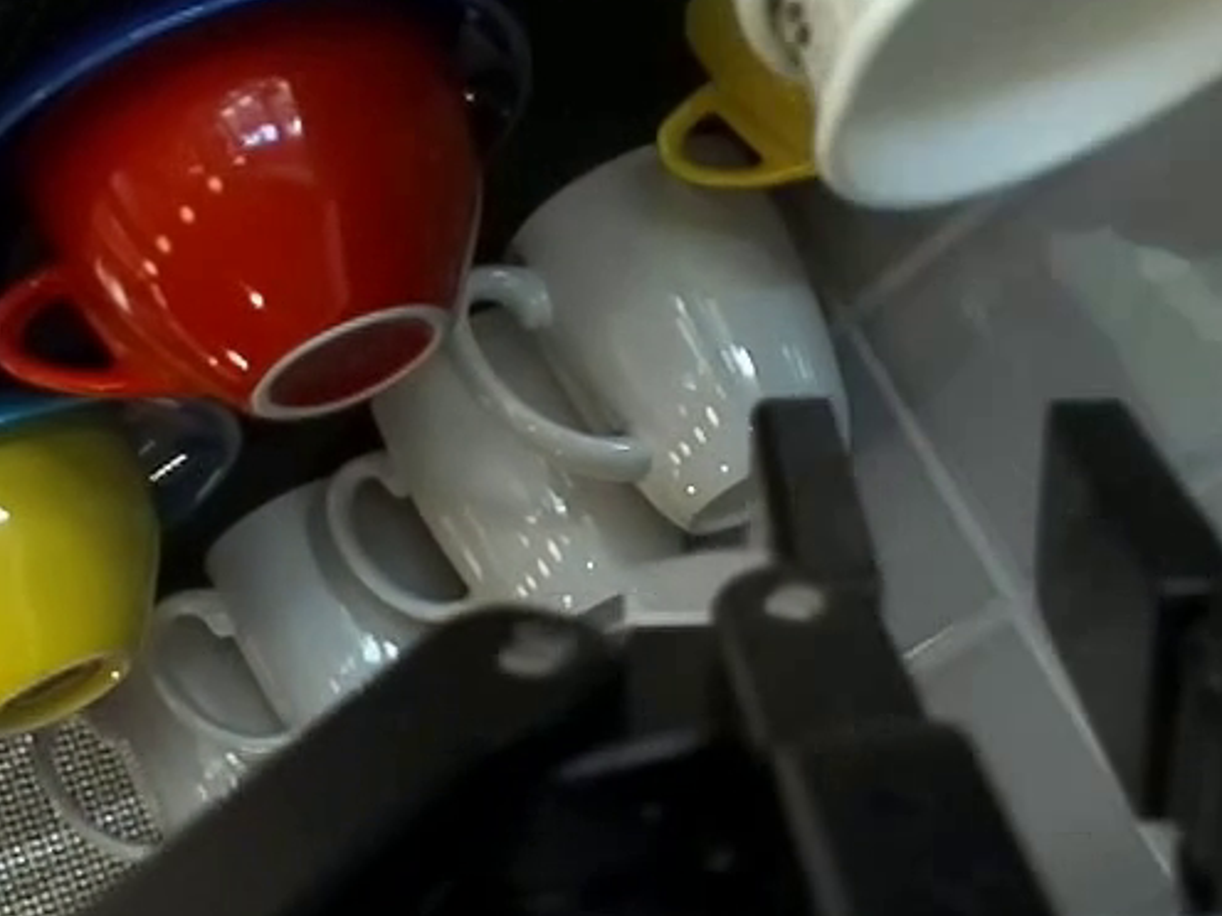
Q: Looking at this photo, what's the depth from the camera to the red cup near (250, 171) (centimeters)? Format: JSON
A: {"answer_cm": 34.7}
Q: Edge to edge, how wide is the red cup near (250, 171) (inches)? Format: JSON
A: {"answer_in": 3.6}
